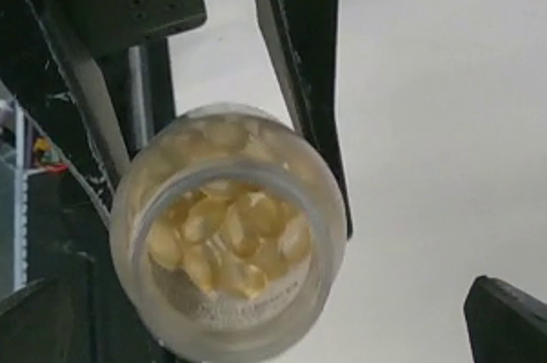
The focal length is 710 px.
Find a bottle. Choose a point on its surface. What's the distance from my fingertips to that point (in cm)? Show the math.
Where the fingertips would meet: pixel (267, 293), depth ≈ 14.9 cm
Bottle: pixel (226, 231), depth ≈ 13.2 cm
Forward = object depth − fingertip depth = 13.2 − 14.9 = -1.7 cm
Right of the fingertips ≈ -0.8 cm
Down from the fingertips ≈ -1.3 cm
Straight-line distance = √(forward² + right² + down²) = √((-1.7)² + (-0.8)² + (-1.3)²) = 2.3 cm
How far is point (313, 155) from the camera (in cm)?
15.6
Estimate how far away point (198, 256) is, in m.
0.132
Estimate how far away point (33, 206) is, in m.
0.633
